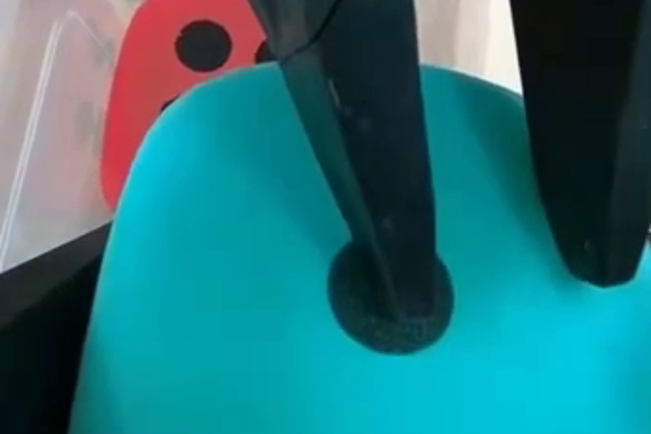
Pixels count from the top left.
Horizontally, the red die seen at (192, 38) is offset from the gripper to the left.
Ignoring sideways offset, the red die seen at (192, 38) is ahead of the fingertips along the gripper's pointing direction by 4 inches.
